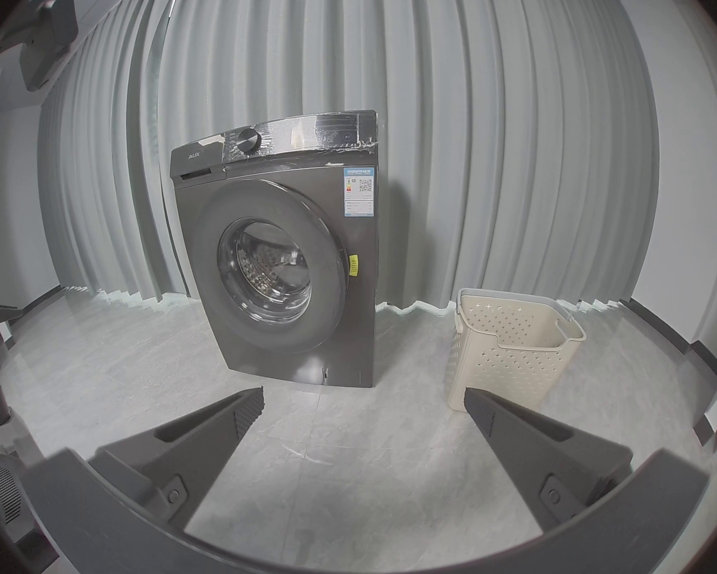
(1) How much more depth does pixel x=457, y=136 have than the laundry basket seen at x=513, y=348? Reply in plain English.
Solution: By about 0.353 metres.
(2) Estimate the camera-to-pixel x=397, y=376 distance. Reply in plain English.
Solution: It's roughly 0.811 metres from the lens.
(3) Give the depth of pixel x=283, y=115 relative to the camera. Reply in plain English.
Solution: Its depth is about 0.809 metres.
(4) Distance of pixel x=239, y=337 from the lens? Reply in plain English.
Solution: Roughly 0.700 metres from the viewpoint.
